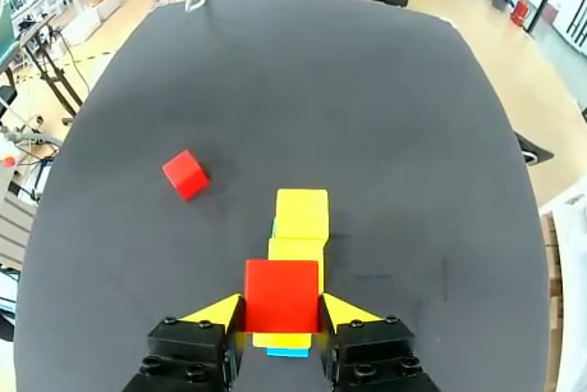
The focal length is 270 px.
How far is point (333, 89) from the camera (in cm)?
31.0
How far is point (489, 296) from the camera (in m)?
0.205
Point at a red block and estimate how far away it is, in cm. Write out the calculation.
Location: (280, 297)
Endpoints: (244, 296), (317, 296)
Size in the image = 317 - 244 = 73 px
Real size ≈ 3.0 cm
Depth = focal length · real size / size in the image = 270 · 3.0 / 73 = 11.1 cm
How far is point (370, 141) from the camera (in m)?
0.278
